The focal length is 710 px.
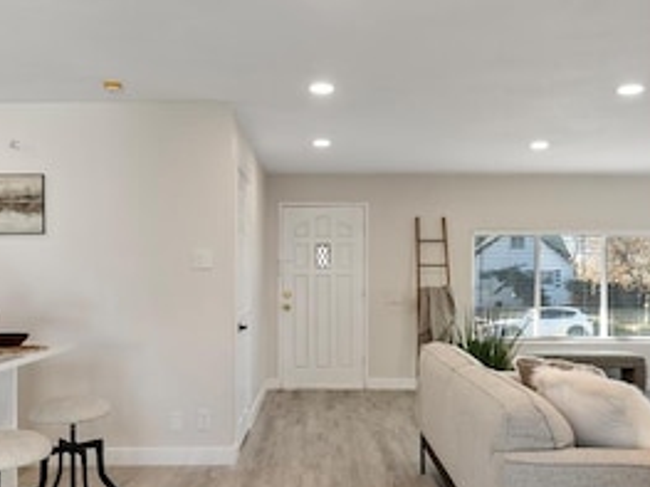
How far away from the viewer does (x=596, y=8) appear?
3.15 metres

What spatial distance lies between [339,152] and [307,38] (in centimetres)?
303

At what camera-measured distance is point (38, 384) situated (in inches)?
185

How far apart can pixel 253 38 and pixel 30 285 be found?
95.5 inches

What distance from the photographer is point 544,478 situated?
242 cm

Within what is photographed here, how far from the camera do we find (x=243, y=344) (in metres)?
5.48

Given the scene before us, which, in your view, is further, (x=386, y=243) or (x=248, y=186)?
(x=386, y=243)

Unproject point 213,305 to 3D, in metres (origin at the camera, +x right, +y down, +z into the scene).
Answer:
(-0.76, 0.43, 4.76)

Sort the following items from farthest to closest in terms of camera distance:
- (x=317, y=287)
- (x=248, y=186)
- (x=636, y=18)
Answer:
1. (x=317, y=287)
2. (x=248, y=186)
3. (x=636, y=18)

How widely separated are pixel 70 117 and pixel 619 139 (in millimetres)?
4381

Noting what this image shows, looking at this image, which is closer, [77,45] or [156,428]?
[77,45]

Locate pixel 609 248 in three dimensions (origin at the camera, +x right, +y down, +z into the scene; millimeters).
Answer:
(3272, 70, 8187)

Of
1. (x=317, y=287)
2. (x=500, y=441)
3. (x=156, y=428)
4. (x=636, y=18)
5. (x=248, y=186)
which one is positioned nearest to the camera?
(x=500, y=441)

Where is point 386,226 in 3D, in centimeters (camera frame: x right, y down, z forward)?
(69, -18, 800)

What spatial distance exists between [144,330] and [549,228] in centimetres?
512

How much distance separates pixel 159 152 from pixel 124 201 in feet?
1.34

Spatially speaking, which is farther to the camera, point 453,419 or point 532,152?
point 532,152

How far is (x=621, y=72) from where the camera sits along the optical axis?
4.12 metres

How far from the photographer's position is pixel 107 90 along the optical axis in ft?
14.6

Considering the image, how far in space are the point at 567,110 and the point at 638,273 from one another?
3.96 metres

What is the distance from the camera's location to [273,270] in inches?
310

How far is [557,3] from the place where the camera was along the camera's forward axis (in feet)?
10.1

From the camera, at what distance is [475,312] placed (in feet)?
26.3
